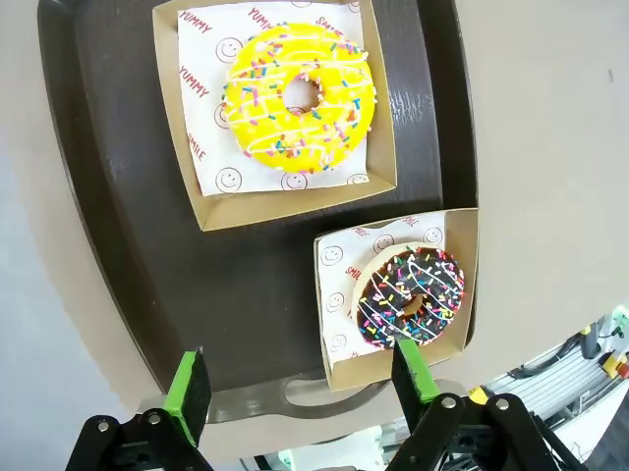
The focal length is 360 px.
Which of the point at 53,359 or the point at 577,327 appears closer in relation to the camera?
the point at 53,359

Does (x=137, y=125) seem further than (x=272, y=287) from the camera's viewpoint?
No

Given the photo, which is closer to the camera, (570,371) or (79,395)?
(79,395)

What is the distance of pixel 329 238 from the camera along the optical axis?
0.235 meters

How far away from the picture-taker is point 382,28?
8.73 inches

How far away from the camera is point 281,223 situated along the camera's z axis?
0.259 m

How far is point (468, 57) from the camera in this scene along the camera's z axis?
24.3 centimetres

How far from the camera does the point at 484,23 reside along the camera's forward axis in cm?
23.3

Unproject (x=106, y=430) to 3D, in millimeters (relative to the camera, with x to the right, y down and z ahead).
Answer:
(-58, 54, 78)

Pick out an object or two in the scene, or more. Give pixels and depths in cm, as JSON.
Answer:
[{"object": "drizzled donut", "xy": [411, 297], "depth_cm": 26.4}, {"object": "yellow donut", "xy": [300, 95], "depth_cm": 21.7}]

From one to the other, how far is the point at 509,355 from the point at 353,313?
0.254 metres

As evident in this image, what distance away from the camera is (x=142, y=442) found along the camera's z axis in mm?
81

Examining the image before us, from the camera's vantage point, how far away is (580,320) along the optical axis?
39.6cm

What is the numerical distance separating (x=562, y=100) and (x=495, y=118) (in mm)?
96

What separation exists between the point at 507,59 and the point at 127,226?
0.339 m

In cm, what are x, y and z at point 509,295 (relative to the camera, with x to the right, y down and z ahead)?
(21.0, 6.0, 33.9)

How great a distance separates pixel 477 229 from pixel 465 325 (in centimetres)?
9.4

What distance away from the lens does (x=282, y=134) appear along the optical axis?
19.9 centimetres
